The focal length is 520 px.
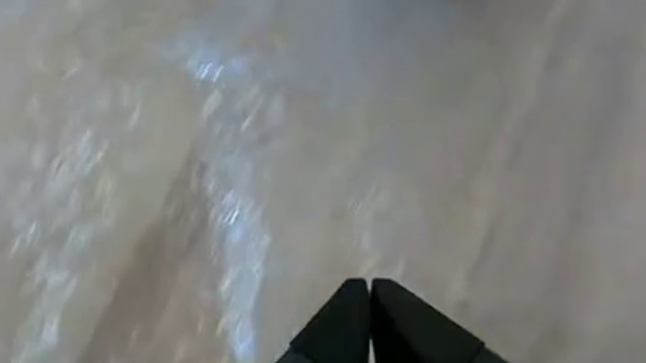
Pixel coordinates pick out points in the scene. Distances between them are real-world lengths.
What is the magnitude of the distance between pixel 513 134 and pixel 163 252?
0.417ft

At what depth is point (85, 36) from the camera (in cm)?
16.9

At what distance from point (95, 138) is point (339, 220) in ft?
0.26

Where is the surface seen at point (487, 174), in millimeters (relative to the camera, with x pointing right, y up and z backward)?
(58, 2, -182)

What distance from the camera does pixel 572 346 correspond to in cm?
17.2

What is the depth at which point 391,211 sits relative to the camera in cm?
17.3

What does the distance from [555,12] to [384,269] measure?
0.12m

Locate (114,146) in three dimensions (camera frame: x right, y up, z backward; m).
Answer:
(-0.065, 0.011, -0.162)

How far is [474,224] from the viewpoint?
0.580ft

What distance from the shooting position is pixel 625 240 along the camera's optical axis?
186 mm

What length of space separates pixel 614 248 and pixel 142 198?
0.16 metres

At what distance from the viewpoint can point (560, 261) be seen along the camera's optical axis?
0.589 feet

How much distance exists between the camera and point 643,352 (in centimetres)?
17.7

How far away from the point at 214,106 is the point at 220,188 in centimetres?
2.7

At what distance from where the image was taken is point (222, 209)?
162 mm

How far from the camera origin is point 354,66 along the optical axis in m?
0.18

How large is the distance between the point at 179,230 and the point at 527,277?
0.382 feet

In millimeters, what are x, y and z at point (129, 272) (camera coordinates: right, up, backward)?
(-58, -27, -153)
